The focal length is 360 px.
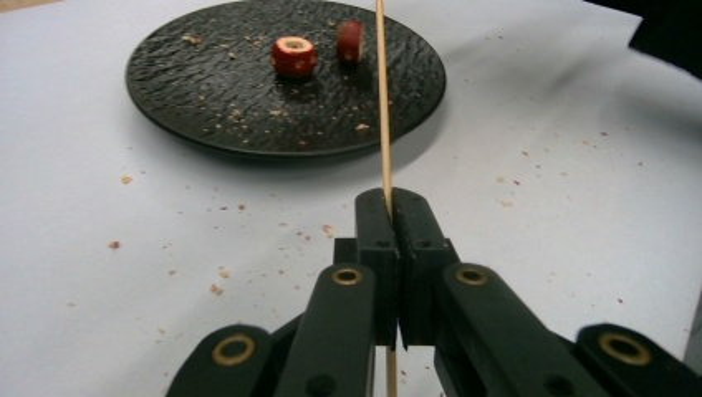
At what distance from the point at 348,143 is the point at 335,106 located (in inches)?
2.05

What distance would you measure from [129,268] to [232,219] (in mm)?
48

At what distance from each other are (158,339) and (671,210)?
10.62 inches

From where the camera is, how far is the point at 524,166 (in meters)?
0.221

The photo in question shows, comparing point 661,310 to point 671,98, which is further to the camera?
point 671,98

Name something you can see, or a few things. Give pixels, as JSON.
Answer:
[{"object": "thin wooden skewer", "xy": [381, 100]}]

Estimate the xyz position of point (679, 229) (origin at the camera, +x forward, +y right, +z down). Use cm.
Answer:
(19.5, 17.9, 1.6)

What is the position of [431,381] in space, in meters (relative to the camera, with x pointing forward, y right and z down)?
(0.133, 0.030, 0.068)

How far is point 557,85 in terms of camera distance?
11.57 inches

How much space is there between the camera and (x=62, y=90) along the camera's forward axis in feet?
0.778

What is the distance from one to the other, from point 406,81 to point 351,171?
87 millimetres

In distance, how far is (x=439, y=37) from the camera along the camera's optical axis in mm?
338

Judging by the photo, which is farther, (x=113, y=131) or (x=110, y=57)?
(x=110, y=57)

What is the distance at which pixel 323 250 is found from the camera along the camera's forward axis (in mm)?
169

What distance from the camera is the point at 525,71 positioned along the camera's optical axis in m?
0.305

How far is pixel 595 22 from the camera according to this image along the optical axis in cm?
39.2

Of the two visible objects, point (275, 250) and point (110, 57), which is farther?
point (110, 57)

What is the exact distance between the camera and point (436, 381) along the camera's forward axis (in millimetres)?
133
